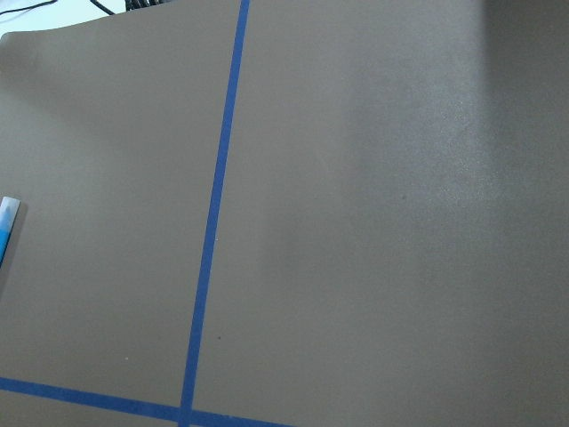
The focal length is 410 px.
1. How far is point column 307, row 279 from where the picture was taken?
31.1 centimeters from the camera.
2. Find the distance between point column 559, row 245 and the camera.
Maybe 25.9 centimeters.
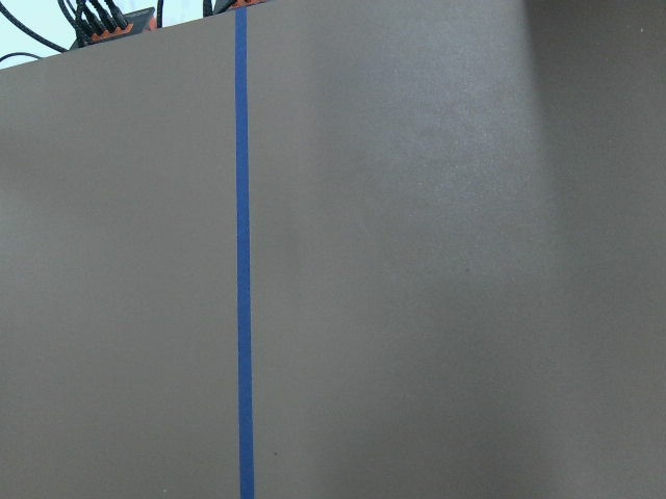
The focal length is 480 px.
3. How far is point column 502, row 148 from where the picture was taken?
32.2 centimeters from the camera.
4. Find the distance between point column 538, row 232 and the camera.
Maybe 30.6 centimeters.
